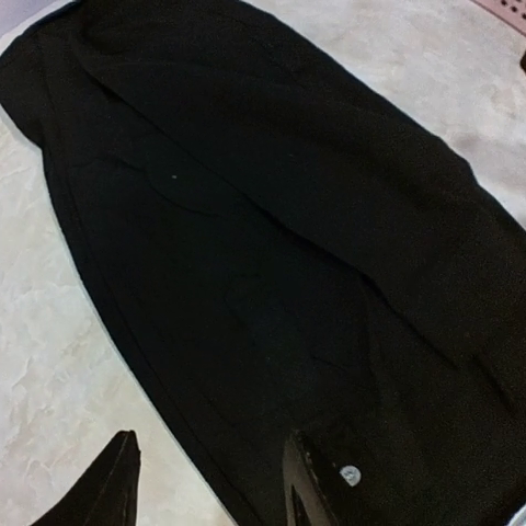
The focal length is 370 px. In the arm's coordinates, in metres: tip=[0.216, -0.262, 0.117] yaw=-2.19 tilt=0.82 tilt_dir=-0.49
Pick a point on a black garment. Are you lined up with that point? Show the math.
Black garment: pixel (294, 260)
Going straight down, the gripper lands at: (237, 424)
Error right in the picture ≈ 0.035 m
Error up in the picture ≈ 0.094 m
Picture right, in the arm's axes = (cos(yaw), sin(yaw)) = (cos(-2.19), sin(-2.19)) = (-0.580, -0.814)
Picture up, in the arm's axes = (-sin(yaw), cos(yaw)) = (0.814, -0.580)
Move = error right × picture right + error up × picture up = 0.035 × (-0.580, -0.814) + 0.094 × (0.814, -0.580) = (0.056, -0.083) m
Target = tip + move = (0.216, -0.262) + (0.056, -0.083) = (0.272, -0.345) m
Length of the move = √(0.056² + (-0.083)²) = 0.100 m
Lined up (within 0.02 m)? 0.100 ≥ 0.02, so no
